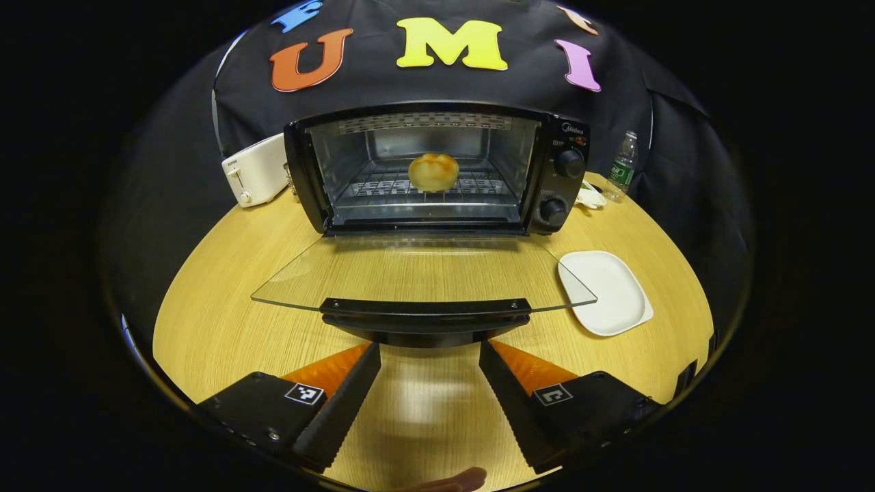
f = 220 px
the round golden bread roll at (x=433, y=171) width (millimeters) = 63
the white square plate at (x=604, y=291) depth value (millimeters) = 195
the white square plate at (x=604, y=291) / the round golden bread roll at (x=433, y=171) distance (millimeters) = 263
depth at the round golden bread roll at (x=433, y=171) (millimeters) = 247
